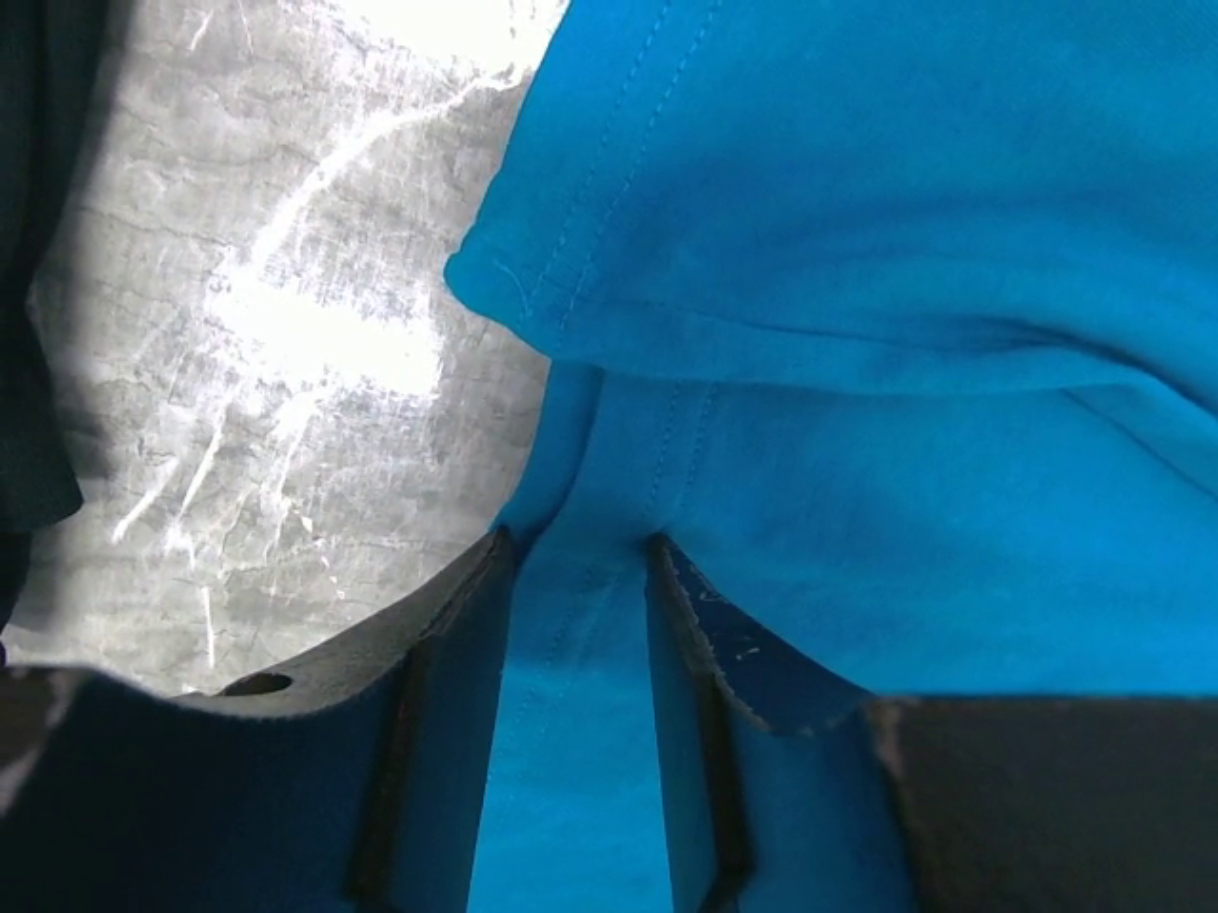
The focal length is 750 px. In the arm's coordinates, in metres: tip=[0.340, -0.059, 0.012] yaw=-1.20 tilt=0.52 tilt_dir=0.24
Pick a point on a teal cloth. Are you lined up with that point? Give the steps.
Teal cloth: pixel (861, 267)
Going straight down, the gripper lands at: (576, 546)
Offset right in the image ≈ 0.050 m
Offset up in the image ≈ 0.056 m
Image right, in the arm's axes = (cos(yaw), sin(yaw)) = (cos(-1.20), sin(-1.20)) = (0.362, -0.932)
Image up, in the arm's axes = (-sin(yaw), cos(yaw)) = (0.932, 0.362)
Move = offset right × image right + offset up × image up = 0.050 × (0.362, -0.932) + 0.056 × (0.932, 0.362) = (0.070, -0.026) m
Target = tip + move = (0.340, -0.059) + (0.070, -0.026) = (0.410, -0.085) m
Length of the move = √(0.070² + (-0.026)²) = 0.075 m
Lined up (within 0.02 m)? 0.075 ≥ 0.02, so no
